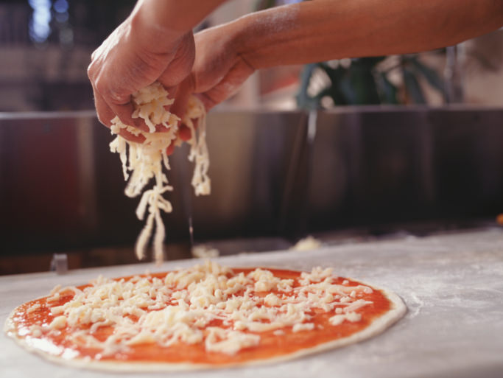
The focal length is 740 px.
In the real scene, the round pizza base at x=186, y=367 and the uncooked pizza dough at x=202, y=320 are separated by 0.08 metres, point to point.
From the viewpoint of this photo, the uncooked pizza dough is 0.59 metres away.
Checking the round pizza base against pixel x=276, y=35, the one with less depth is the round pizza base.
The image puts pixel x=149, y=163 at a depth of 0.77 metres.
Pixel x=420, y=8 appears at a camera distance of 0.75 metres.
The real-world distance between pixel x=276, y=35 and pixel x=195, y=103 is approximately 0.11 metres.
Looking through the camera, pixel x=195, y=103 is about 0.78 metres away.
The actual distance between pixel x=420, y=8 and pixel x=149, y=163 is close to 0.32 metres.
